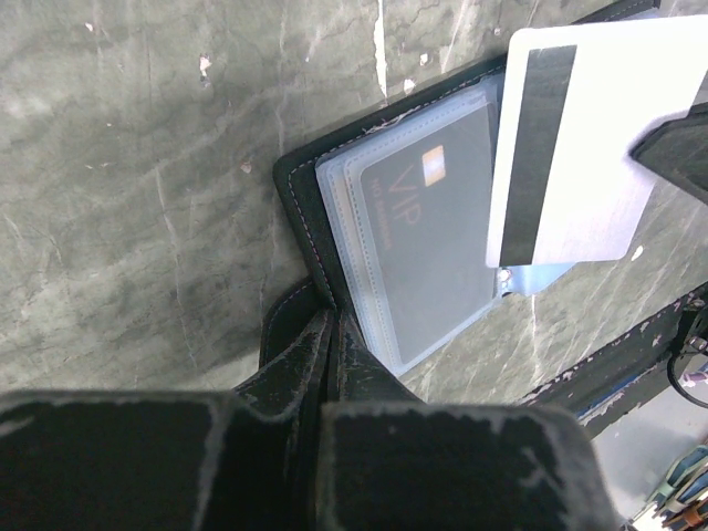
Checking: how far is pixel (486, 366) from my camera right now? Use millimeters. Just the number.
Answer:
226
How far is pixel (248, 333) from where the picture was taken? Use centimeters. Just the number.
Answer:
14.0
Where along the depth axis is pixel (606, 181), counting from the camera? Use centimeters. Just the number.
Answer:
14.7
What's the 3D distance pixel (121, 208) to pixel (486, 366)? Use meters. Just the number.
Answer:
0.187
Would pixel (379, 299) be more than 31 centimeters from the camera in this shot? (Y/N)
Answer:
N.
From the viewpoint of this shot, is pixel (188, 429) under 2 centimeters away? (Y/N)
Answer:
N.
